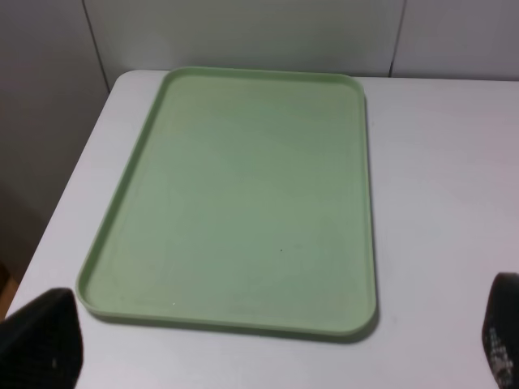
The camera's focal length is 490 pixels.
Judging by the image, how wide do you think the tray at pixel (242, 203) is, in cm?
Close to 26.9 cm.

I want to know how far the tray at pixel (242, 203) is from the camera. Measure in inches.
The depth is 20.6 in.

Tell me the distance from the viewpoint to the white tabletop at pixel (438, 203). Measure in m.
About 0.524 m from the camera.

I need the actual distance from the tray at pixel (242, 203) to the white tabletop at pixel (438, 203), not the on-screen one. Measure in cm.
About 20.7 cm.

